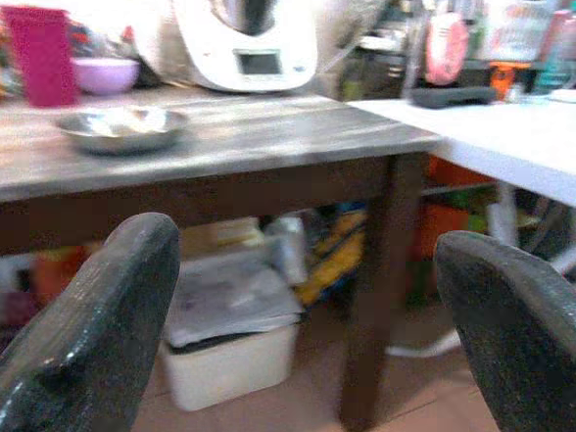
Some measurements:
(1) Does the spot at pixel (462, 38) fall at a range of less than 50cm from the camera?
Solution: no
(2) Does the spot at pixel (294, 425) fall at a range of less than 200cm from the camera?
Solution: yes
(3) Does the spot at pixel (116, 80) fall at a range of less than 200cm from the camera?
Solution: yes
(4) Does the spot at pixel (36, 143) fall at a range of less than 120cm from the camera?
Solution: yes
(5) Does the spot at pixel (547, 58) fall at a range of less than 59cm from the camera?
Solution: no
(6) Does the spot at pixel (534, 382) fall at a range of less than 10cm from the camera?
Solution: yes
